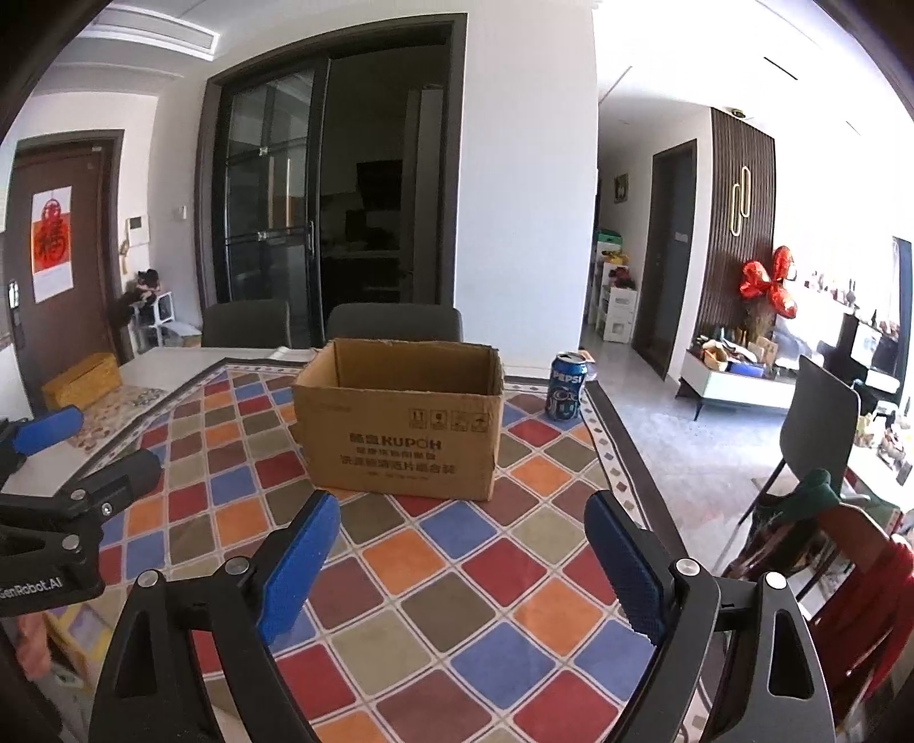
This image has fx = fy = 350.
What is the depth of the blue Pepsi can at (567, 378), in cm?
60.4
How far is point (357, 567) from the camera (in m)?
0.320
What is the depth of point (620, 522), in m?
0.089
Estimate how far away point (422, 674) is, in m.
0.221
